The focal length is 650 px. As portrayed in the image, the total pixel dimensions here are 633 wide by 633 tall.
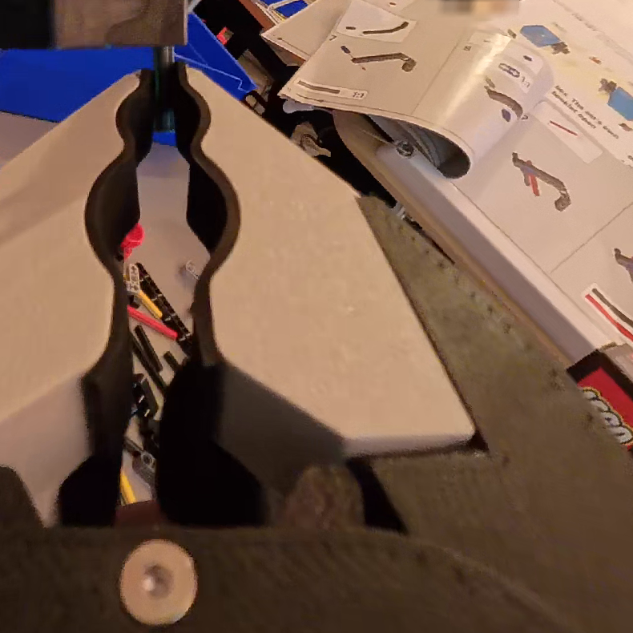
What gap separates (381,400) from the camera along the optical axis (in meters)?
0.075

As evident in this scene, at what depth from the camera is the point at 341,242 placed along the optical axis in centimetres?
9.1

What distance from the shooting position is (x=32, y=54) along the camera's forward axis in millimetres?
385

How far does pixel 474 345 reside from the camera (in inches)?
3.26

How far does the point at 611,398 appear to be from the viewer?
340 mm

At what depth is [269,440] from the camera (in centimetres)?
7.6
